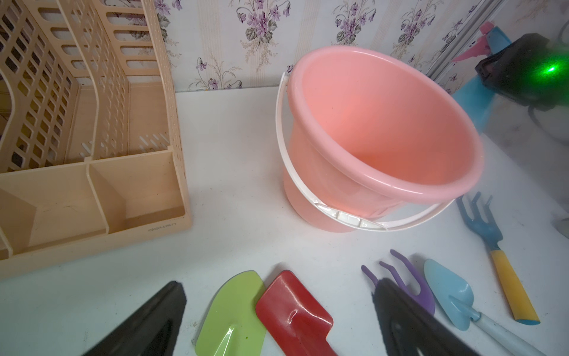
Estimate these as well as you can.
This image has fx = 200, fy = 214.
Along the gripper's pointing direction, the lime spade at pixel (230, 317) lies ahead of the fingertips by 7.8 centimeters.
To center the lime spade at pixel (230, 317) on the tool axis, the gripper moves 6.0 centimeters left and 15.9 centimeters down.
